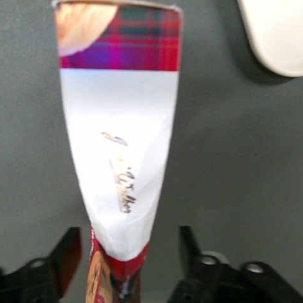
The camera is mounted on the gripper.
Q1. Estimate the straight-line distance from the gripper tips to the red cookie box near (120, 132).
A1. 10.0 cm

